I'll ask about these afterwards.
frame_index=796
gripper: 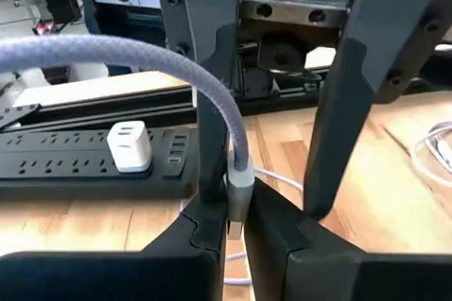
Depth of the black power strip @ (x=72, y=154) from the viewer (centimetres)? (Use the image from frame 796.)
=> Relative to the camera, the black power strip @ (x=72, y=154) sits at a depth of 33.6 cm.
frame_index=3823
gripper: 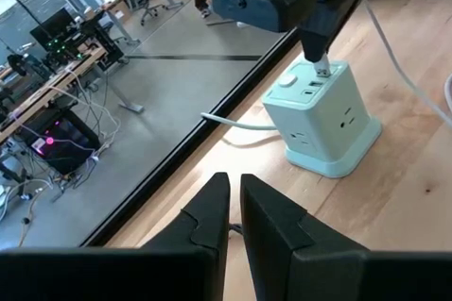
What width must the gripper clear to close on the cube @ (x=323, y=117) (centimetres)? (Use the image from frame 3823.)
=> The width across the cube @ (x=323, y=117) works out to 8.4 cm.
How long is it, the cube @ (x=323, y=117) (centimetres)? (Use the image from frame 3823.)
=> The actual length of the cube @ (x=323, y=117) is close to 11.9 cm.
